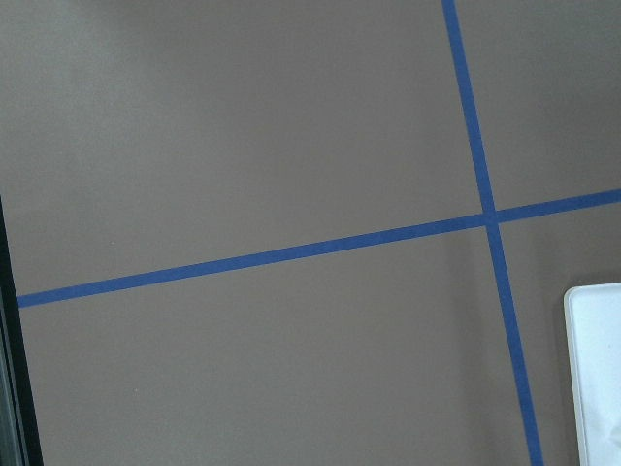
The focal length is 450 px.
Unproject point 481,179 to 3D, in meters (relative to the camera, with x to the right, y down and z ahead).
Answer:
(0.136, -0.045, 0.360)

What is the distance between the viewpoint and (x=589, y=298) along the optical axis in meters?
0.35

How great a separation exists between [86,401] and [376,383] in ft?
0.78

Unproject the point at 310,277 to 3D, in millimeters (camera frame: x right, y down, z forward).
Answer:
(0, 34, 365)

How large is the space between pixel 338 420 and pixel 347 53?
11.68 inches

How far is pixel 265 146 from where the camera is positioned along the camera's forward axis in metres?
0.37

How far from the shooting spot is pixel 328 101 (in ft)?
1.21

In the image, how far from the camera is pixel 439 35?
14.40 inches

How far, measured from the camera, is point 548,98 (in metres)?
0.36

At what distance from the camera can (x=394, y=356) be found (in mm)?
360

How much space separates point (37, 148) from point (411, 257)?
1.066ft

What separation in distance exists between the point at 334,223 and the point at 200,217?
4.33 inches

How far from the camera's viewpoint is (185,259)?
37.0 centimetres

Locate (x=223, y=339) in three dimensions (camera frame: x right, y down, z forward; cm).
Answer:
(-7.1, 8.4, 36.7)

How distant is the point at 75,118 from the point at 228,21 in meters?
0.15

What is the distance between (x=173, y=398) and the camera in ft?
1.21

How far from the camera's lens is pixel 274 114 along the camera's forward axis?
371 millimetres

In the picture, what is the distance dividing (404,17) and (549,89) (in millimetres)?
130
